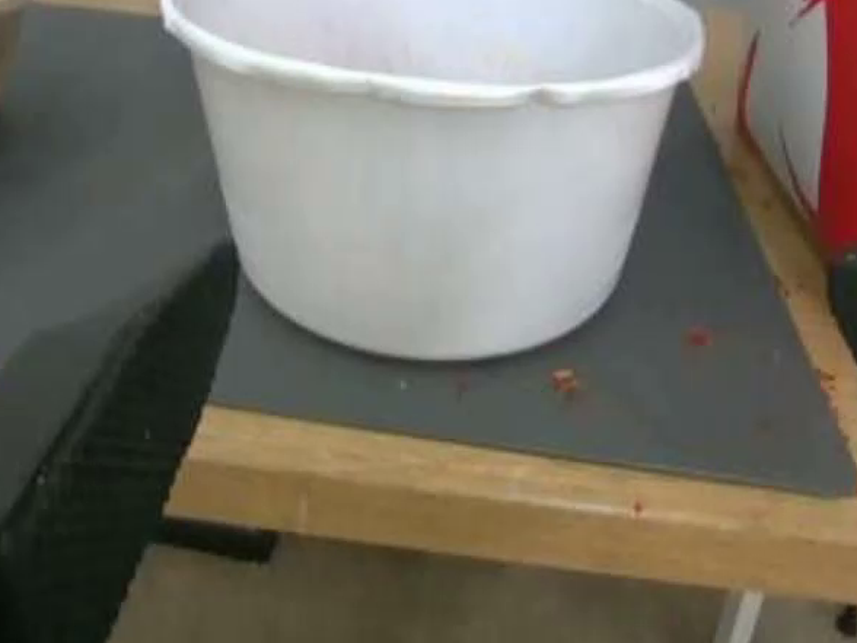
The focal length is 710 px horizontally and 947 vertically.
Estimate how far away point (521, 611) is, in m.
1.181
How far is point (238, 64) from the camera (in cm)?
22.6
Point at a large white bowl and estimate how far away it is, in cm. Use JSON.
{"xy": [435, 108], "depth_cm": 21.4}
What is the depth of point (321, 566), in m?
1.206
